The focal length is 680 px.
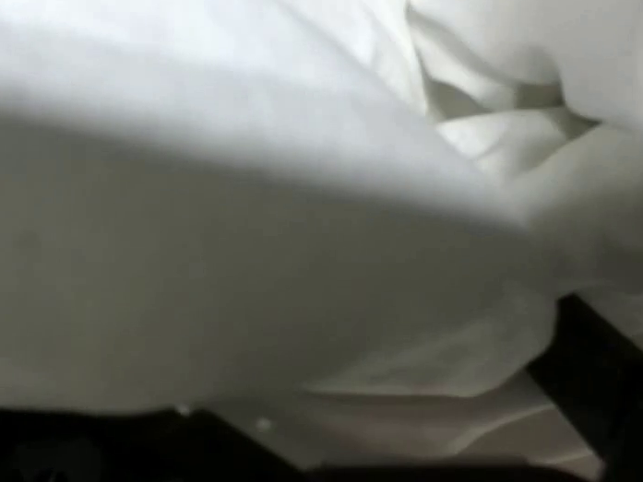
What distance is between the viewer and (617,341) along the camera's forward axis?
5.57 inches

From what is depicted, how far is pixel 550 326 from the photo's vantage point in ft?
0.520

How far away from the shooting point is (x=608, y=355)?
14.0 cm

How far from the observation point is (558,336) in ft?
0.518

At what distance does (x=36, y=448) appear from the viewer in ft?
0.341

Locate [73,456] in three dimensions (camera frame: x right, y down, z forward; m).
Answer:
(-0.040, 0.035, 0.107)

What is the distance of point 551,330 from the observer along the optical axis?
0.159 meters

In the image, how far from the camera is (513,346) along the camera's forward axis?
0.516 ft

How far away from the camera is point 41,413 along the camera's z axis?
10.8 centimetres

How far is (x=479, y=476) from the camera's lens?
0.100m
